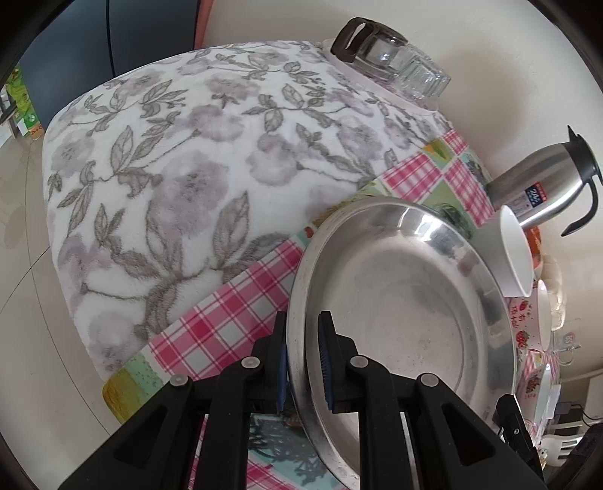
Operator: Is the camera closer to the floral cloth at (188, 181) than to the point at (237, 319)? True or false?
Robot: false
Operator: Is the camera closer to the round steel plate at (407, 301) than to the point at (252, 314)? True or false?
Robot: false
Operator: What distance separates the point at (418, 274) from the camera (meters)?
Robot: 0.179
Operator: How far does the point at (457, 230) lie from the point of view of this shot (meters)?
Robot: 0.180
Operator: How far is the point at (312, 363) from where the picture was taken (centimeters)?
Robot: 11.9
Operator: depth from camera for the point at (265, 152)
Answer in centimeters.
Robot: 18.4
